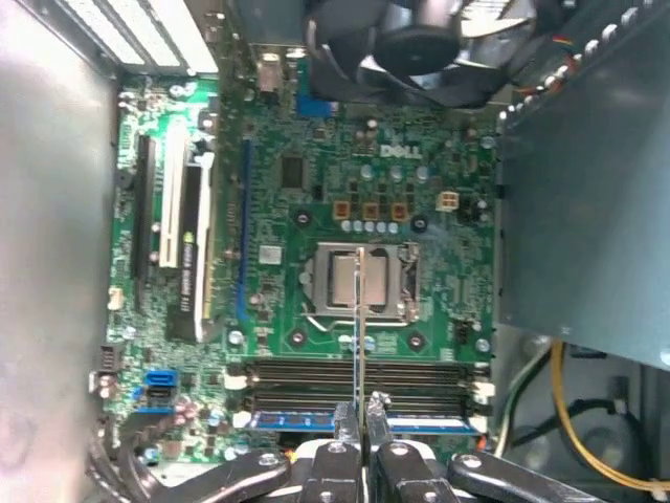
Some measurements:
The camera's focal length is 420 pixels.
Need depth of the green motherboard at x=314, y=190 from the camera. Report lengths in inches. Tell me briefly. Around 10.3 in.
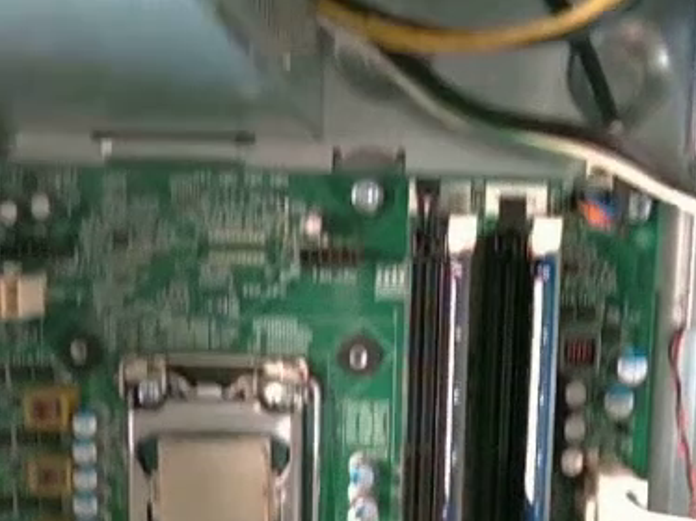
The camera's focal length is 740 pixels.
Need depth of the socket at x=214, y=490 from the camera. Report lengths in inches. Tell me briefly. Around 7.8 in.
